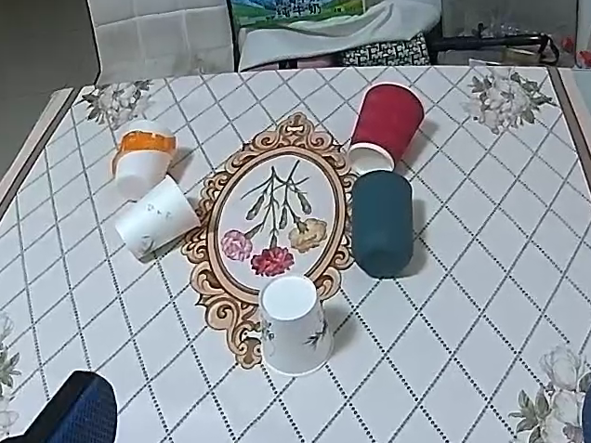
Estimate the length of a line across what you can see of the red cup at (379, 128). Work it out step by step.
True size ≈ 8.0 cm
Edges: (357, 122), (412, 138)
Size in the image = sqrt((412 - 357)^2 + (138 - 122)^2) = 57 px
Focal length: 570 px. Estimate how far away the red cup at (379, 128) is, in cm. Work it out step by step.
Depth = focal length * true size / size in the image = 570 * 8.0 / 57 = 80.0 cm
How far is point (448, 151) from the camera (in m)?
0.830
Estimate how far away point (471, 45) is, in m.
1.391
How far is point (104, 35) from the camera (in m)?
1.276
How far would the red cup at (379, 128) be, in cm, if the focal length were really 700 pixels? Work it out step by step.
Depth = focal length * true size / size in the image = 700 * 8.0 / 57 = 98.2 cm
